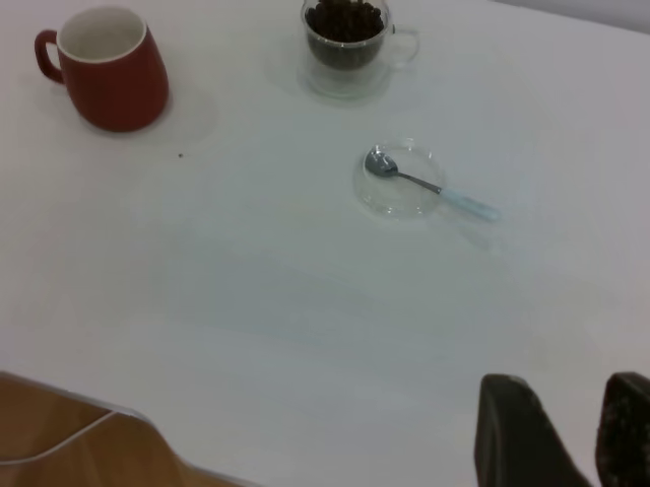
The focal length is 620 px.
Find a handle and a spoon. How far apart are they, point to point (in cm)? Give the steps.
Handle: pixel (46, 38), depth: about 58.7 cm
Spoon: pixel (380, 164), depth: about 58.0 cm
Difference in the image plane: about 33.6 cm
Depth difference = 58.7 - 58.0 = 0.7 cm
Straight-line distance = sqrt(difference in the image plane^2 + depth difference^2) = sqrt(33.6^2 + 0.7^2) = 33.6 cm
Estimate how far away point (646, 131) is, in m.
0.61
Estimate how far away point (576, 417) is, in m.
0.46
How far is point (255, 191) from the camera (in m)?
0.56
